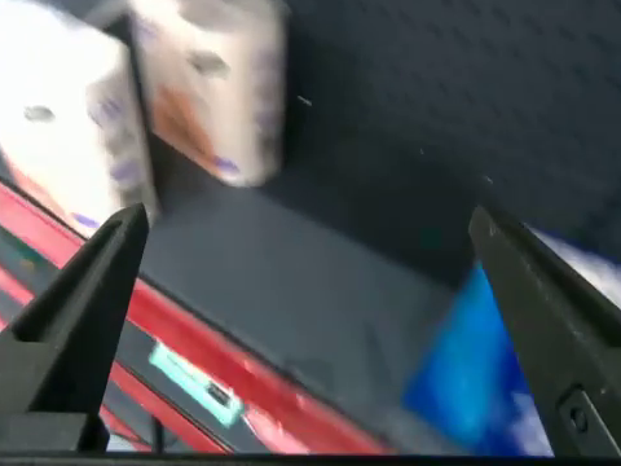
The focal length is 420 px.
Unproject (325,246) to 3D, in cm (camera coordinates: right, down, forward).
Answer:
(1.1, 1.2, 37.7)

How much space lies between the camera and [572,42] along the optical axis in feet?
1.133

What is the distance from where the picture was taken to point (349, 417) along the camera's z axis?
0.284 metres

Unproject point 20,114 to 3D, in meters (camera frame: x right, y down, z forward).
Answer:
(-0.194, -0.079, 0.265)

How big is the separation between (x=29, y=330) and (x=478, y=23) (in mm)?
402

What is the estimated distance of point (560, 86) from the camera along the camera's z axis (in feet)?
1.204

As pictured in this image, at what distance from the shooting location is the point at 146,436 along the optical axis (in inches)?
37.38

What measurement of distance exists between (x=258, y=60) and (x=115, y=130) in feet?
0.403

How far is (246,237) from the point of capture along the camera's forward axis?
37.6 cm

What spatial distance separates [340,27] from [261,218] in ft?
0.711

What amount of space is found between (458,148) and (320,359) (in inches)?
10.40

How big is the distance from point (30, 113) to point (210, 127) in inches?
5.78

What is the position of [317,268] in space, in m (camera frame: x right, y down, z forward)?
(0.004, 0.030, 0.360)

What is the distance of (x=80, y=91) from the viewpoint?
0.248 m

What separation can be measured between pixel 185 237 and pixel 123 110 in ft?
0.414

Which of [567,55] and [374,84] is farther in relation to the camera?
[374,84]

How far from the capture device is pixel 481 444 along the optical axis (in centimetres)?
25.6

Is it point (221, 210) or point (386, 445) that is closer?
point (386, 445)

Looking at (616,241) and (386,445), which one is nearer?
(386,445)

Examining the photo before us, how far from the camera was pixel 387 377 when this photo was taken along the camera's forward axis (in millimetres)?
305

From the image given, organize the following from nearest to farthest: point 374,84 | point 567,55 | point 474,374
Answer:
point 474,374
point 567,55
point 374,84

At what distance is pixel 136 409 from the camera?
97.4 cm

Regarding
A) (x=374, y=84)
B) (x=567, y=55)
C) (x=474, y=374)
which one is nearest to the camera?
(x=474, y=374)
